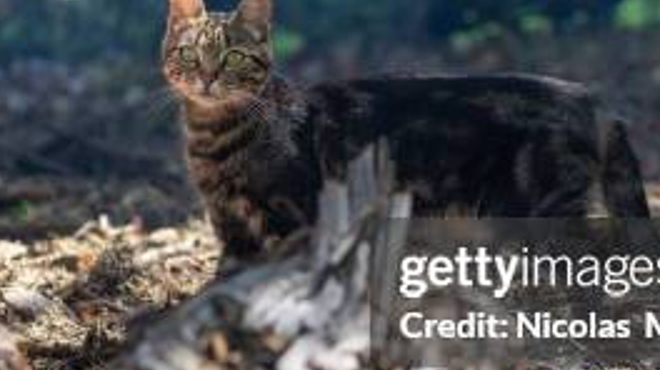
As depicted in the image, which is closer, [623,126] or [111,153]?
[623,126]

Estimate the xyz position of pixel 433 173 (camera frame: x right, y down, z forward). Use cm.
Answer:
(30, -3, 427)

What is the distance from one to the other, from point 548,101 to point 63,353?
1.69 meters

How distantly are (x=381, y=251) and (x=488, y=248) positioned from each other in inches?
66.4

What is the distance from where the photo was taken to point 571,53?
8263 mm

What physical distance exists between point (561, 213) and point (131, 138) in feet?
9.87

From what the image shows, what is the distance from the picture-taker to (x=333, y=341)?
256 centimetres

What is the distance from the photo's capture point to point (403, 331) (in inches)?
109

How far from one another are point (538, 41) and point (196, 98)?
4.57 meters

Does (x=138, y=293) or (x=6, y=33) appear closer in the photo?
(x=138, y=293)

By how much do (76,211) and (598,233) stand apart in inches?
79.0

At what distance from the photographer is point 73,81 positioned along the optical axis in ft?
25.7

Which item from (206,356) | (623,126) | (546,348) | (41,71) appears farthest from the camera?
(41,71)

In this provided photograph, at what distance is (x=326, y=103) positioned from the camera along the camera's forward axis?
442 centimetres

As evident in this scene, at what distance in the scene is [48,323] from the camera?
3823 millimetres

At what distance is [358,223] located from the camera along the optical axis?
105 inches

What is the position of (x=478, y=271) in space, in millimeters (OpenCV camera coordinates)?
(404, 235, 4077)

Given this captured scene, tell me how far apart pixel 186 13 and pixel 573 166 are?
1230 mm

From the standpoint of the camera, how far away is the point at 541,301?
4.32 meters

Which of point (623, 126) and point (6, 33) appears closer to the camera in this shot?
point (623, 126)

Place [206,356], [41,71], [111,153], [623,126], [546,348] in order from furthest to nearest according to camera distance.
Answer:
1. [41,71]
2. [111,153]
3. [623,126]
4. [546,348]
5. [206,356]

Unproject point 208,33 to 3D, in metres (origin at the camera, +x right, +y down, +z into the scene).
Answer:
(-0.35, -0.44, 4.28)

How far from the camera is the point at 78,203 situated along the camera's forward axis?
18.3ft
